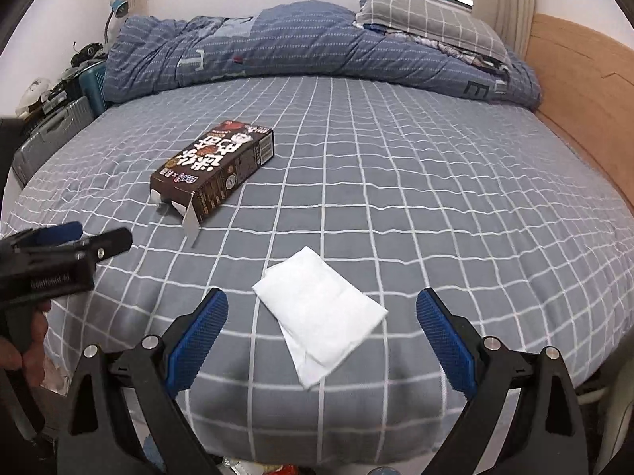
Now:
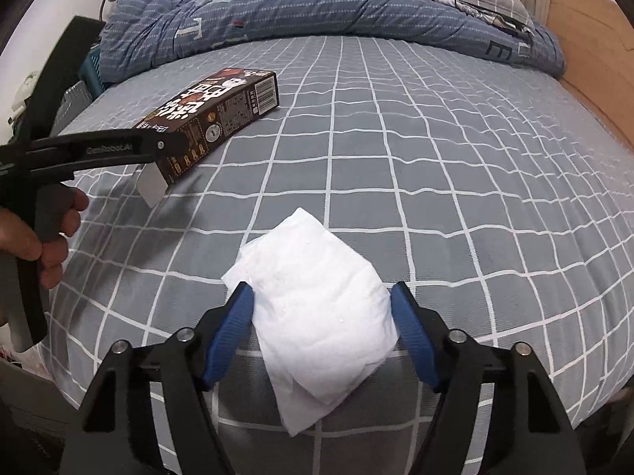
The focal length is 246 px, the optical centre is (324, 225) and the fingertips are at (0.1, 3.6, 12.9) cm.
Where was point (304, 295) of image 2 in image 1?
[311, 302]
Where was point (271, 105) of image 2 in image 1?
[270, 154]
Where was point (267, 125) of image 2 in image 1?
[272, 174]
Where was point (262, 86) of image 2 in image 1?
[264, 142]
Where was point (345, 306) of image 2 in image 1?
[339, 309]
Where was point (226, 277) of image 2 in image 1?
[254, 289]
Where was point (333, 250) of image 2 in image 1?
[330, 274]
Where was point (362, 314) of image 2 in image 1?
[351, 314]
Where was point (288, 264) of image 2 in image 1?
[300, 282]
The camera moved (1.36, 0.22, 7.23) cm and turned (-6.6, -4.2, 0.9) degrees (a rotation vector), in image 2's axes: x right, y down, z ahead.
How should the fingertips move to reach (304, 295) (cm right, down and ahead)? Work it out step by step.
In image 1: (311, 302)
Lens distortion: small
With the camera's turn undone = (311, 302) rotated by (6.6, 4.2, -0.9) degrees = (330, 272)
Disparity in x = 330 - 304 = 26 px
Pixels from centre = 330 - 324 = 6 px
Depth = (focal length * move right - pixels from centre * move ahead) / disparity = (246 * 1.36 - 6 * 7.23) / 26 = (334.56 - 43.38) / 26 = 291.18 / 26 = 11.2 cm
Right of the camera = (x - centre x) * depth / focal length = (304 - 324) * 11.2 / 246 = -0.9 cm
Down from the camera = (y - centre y) * depth / focal length = (295 - 225) * 11.2 / 246 = 3.2 cm
From the fingertips = (right, down, depth) - fingertips = (-0.9, 3.2, 11.2) - (0.1, 3.6, 12.9) = (-1.0, -0.4, -1.7) cm
Between the fingers? yes
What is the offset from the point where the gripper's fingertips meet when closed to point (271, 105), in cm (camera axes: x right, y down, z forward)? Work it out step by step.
In image 1: (270, 154)
Lens distortion: too large to triangulate
Estimated depth ~ 25.4 cm
Right of the camera ~ -6.1 cm
Down from the camera ~ -13.9 cm
From the fingertips = (right, down, depth) - fingertips = (-6.1, -13.9, 25.4) - (0.1, 3.6, 12.9) = (-6.2, -17.5, 12.5) cm
Between the fingers? no
